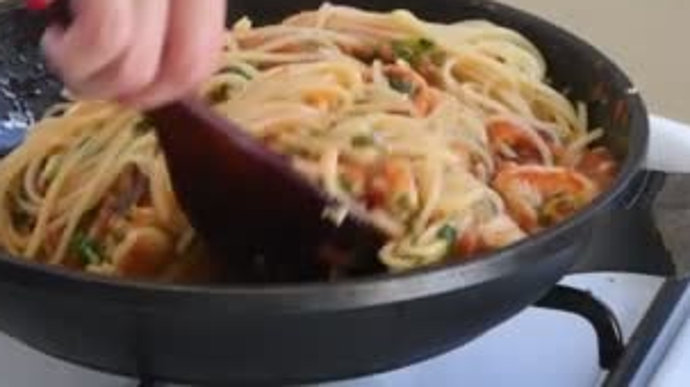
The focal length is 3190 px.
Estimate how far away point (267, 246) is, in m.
1.121
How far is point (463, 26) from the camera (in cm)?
125.2
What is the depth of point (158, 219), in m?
1.152
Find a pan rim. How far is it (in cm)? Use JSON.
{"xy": [242, 294], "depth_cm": 103.1}
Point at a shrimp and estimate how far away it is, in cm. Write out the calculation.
Pixel: (543, 194)
Opposite edges: (499, 194), (597, 190)
Apparent size = √((597 - 499)² + (194 - 190)²) = 98 px
Actual size ≈ 3.6 cm
Depth = focal length × actual size / apparent size = 3190 × 3.6 / 98 = 117.2 cm
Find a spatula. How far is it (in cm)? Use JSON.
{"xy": [219, 158], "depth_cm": 110.6}
